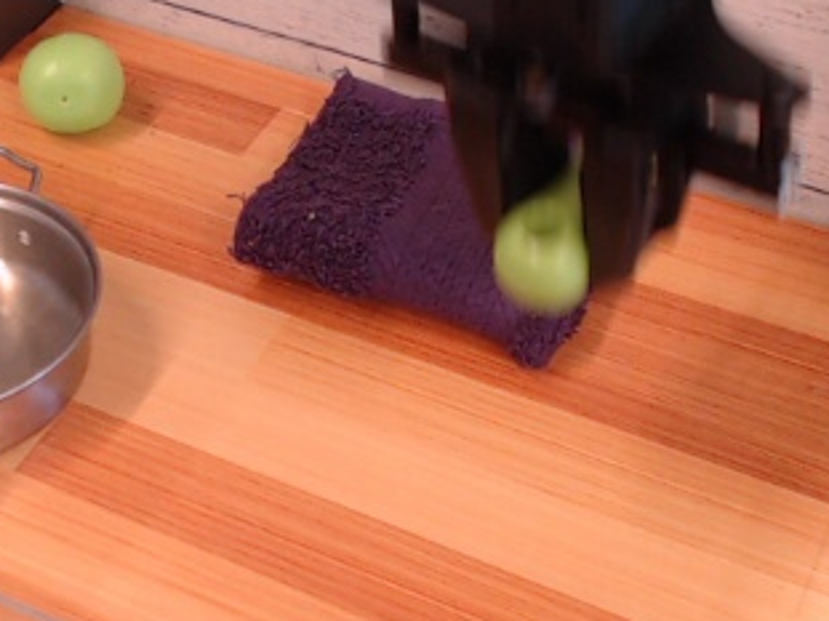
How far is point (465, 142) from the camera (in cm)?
37.4
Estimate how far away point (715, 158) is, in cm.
34.0
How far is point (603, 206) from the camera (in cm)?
35.7
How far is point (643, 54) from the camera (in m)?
0.34
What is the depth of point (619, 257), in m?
0.37
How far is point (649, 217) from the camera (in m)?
0.35
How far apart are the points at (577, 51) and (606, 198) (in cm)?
3.6
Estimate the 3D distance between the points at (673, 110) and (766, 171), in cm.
2.3
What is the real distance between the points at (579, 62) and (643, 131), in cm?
2.1
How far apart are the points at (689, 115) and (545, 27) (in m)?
0.04
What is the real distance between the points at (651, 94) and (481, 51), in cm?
4.6
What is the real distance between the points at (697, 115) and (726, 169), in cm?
1.7
